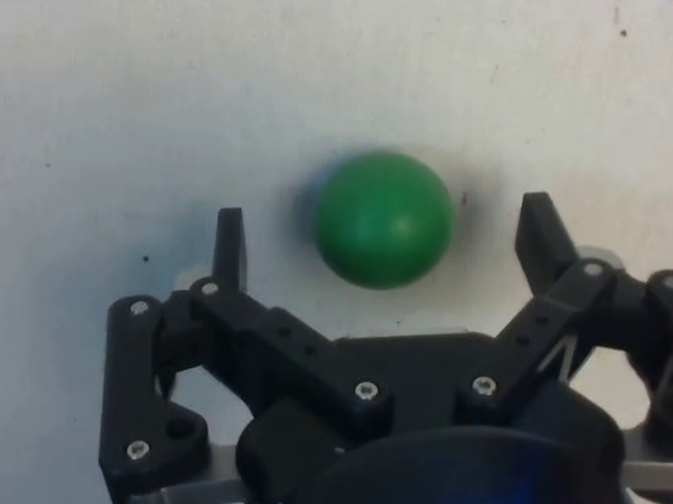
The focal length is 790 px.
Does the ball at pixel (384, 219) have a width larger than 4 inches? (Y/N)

N

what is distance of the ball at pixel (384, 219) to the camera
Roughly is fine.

Maybe 23 centimeters.

